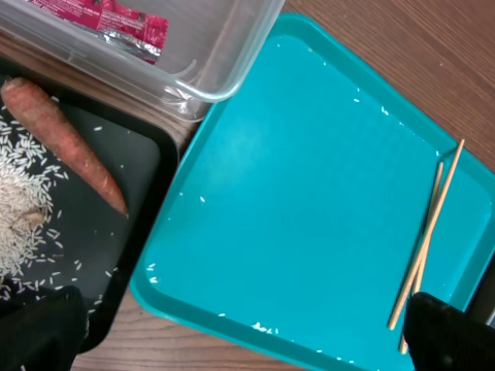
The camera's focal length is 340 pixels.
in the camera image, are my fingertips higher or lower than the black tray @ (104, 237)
Lower.
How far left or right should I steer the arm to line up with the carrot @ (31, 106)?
Left by 15.1 cm.
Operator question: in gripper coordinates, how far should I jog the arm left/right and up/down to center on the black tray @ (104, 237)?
Left by 12.1 cm, down by 9.1 cm.
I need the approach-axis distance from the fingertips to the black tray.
16.5 cm.
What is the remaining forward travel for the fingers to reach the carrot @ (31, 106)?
16.2 cm.
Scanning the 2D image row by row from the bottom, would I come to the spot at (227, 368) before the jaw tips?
Yes.
